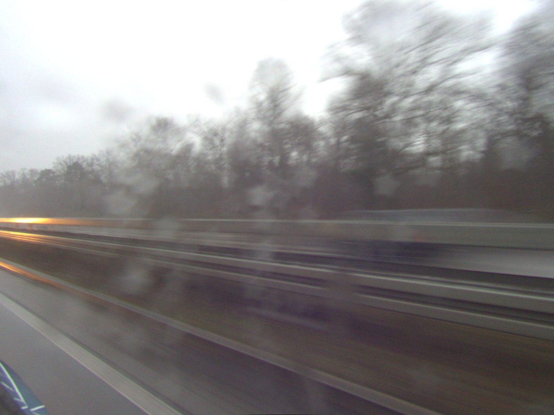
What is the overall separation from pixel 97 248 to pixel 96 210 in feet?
234

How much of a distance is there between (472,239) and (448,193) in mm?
38533

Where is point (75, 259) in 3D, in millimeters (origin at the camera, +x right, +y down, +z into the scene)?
(-6015, 1524, 10450)

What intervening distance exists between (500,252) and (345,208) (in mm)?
1523

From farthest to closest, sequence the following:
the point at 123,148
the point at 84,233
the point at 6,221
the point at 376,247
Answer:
1. the point at 123,148
2. the point at 6,221
3. the point at 84,233
4. the point at 376,247

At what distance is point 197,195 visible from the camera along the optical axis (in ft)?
171

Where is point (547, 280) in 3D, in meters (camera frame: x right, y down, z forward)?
(2.48, 0.65, 3.12)

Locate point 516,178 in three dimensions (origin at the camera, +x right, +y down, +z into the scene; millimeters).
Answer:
(16950, -2015, 24086)

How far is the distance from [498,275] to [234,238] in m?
3.31

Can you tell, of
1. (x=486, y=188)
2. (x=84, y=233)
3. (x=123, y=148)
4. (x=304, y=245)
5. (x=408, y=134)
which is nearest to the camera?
(x=304, y=245)

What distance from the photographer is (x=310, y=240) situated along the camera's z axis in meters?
4.11

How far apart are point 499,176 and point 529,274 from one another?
25723 mm

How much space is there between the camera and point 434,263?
3.48 meters

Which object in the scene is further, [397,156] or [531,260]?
[397,156]

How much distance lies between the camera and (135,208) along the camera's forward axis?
64.6 m

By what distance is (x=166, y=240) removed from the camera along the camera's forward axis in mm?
7227

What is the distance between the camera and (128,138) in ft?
222

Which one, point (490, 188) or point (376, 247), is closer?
point (376, 247)

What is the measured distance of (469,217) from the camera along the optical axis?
9.88 feet

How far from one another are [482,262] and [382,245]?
0.89 metres

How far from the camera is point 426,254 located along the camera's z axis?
3247 millimetres

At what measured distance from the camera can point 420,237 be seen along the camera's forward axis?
128 inches

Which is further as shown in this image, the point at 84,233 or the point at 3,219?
the point at 3,219
